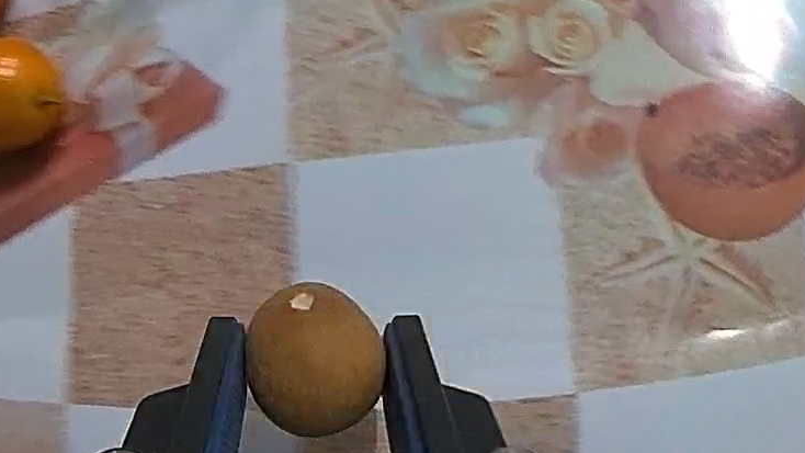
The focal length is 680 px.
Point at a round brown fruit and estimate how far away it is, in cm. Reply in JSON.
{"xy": [315, 360], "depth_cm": 10.1}
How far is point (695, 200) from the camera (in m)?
0.147
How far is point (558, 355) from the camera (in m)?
0.147
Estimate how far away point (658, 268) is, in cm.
14.6
